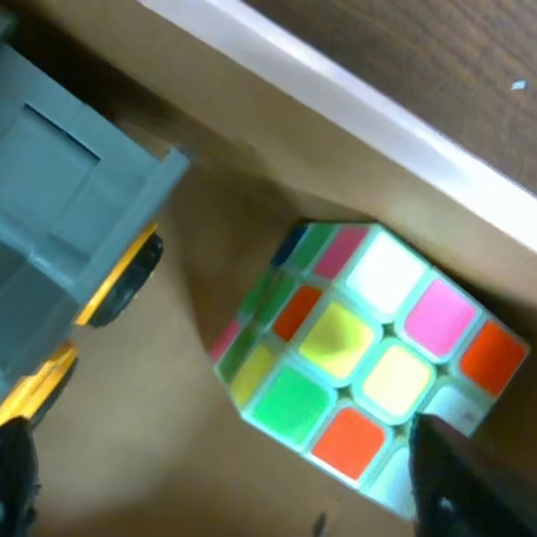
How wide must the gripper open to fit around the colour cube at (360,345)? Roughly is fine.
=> 0.07 meters
